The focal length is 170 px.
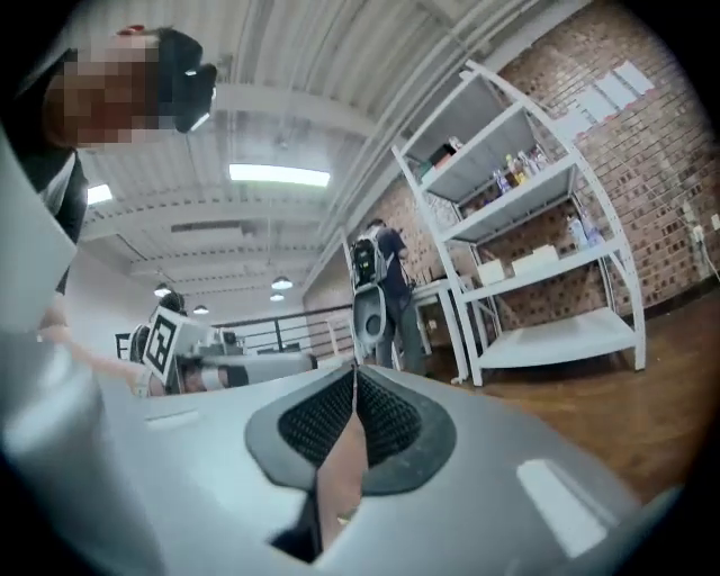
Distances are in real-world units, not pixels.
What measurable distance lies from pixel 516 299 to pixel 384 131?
7.612 ft

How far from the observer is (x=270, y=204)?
8.428 feet

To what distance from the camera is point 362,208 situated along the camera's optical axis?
9.608 feet

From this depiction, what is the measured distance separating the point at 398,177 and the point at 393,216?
55.9 cm

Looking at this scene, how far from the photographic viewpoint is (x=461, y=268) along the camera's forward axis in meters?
1.523

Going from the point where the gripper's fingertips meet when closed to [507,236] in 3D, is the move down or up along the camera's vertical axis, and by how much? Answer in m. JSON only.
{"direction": "up", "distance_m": 0.450}

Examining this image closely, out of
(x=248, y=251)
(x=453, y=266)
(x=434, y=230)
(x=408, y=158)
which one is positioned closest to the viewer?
(x=434, y=230)

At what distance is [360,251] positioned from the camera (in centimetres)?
134.6

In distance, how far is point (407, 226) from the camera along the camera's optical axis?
2075 mm

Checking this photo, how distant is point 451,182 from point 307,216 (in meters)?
2.449

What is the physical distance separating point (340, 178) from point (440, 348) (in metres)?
2.946

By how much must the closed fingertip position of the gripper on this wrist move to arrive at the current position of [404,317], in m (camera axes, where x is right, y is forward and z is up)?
(0.355, 1.145, -0.197)

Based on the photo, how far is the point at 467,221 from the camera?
87.6 centimetres

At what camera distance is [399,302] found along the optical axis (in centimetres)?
127.1

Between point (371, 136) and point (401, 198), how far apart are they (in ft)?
2.839

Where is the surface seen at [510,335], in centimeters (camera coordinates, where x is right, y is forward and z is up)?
(117.1, 102.5, -39.4)

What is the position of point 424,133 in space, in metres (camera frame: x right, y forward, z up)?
(0.527, 1.034, 1.209)

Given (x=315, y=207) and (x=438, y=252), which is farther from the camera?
(x=315, y=207)

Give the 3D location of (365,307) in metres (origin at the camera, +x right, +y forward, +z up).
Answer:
(0.053, 1.381, -0.187)

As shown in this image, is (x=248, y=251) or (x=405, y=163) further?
(x=248, y=251)

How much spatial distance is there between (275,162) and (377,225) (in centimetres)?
183.1

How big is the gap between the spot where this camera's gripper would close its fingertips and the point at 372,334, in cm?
121.7

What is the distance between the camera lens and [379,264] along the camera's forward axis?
1.256m

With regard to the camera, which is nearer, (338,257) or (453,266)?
(453,266)

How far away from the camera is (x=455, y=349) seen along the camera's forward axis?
3.540 feet

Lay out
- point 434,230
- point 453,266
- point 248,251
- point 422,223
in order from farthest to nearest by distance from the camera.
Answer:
point 248,251 > point 422,223 > point 453,266 > point 434,230

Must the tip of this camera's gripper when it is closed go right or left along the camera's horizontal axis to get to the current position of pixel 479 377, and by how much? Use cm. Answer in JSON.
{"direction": "right", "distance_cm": 77.1}
